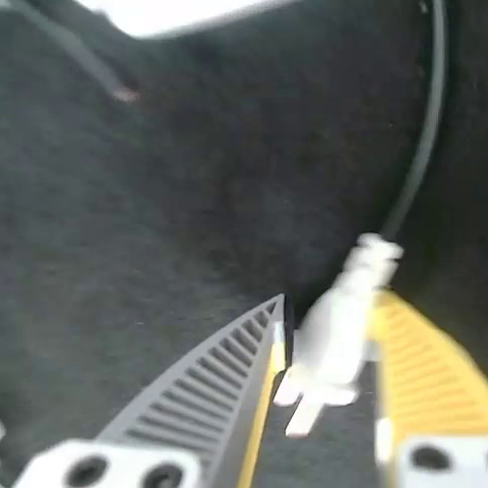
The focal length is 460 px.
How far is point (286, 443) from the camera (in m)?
0.144
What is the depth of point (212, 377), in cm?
9.6
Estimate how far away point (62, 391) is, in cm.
14.0
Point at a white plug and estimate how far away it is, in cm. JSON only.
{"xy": [331, 336], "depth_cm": 10.7}
